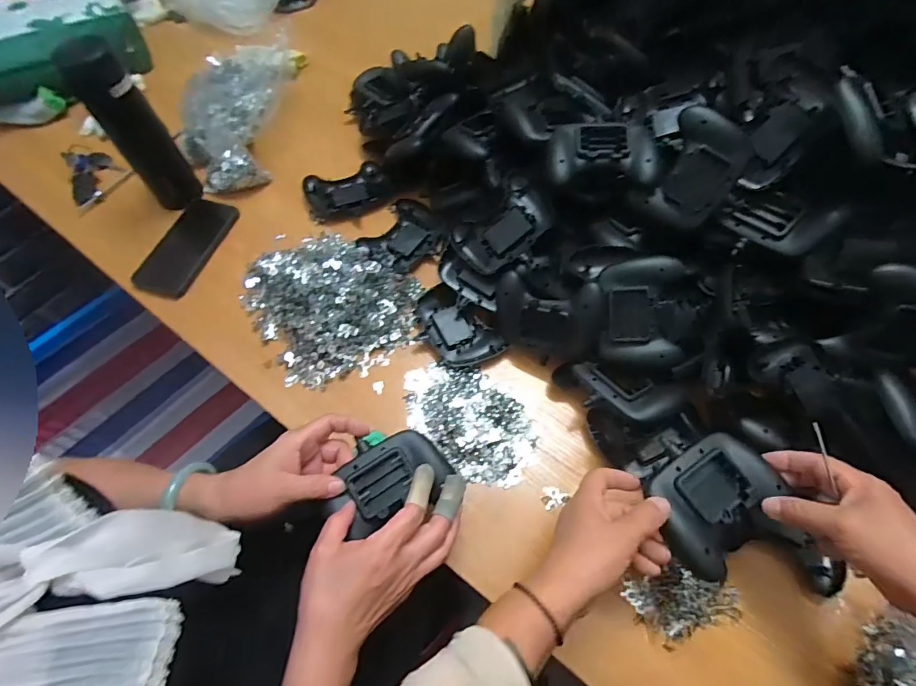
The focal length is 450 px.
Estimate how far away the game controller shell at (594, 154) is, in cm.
51.4
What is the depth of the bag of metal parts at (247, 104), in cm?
76.1
